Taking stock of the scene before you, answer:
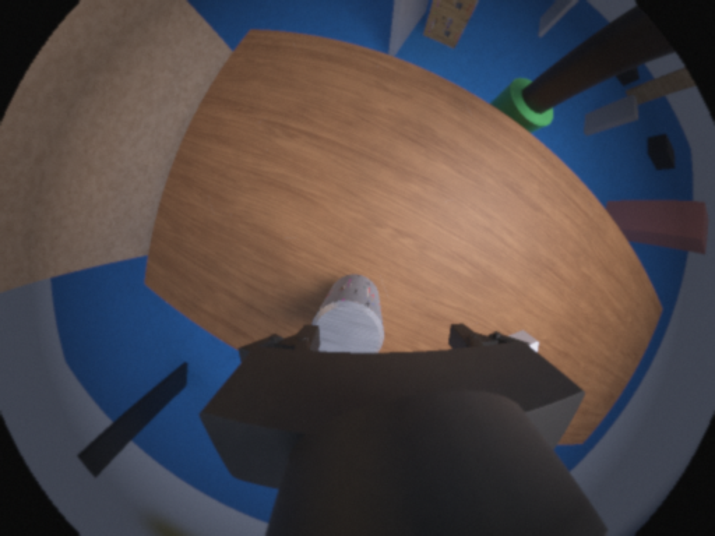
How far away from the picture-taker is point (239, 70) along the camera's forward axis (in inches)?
10.52

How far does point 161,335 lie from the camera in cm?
140.8

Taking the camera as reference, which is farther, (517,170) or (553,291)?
(553,291)

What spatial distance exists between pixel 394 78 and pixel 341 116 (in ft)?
0.330

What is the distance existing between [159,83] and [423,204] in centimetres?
54.1

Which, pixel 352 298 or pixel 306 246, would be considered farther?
pixel 306 246

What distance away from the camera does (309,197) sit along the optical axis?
0.303 metres

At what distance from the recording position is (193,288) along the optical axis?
335 mm

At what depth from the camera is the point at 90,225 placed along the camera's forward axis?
24.2cm

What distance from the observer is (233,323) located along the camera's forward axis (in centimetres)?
34.1

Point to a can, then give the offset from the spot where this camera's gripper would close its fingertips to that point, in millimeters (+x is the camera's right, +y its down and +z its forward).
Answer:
(351, 317), offset (-23, 0, 57)

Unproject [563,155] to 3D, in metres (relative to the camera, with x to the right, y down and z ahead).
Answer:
(1.368, -0.747, 1.044)

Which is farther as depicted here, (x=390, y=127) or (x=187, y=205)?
(x=187, y=205)

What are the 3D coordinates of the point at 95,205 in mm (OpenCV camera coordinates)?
(-492, -117, 242)

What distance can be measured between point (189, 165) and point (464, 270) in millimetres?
458

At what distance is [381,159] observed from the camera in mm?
290

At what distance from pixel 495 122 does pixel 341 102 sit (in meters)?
0.228

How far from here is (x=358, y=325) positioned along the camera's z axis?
201 millimetres
